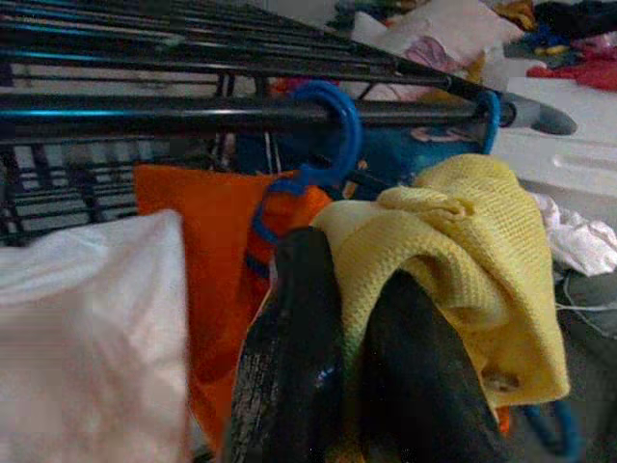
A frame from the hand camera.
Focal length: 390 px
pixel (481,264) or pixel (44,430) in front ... Pixel (481,264).
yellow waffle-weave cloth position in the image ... (463,259)
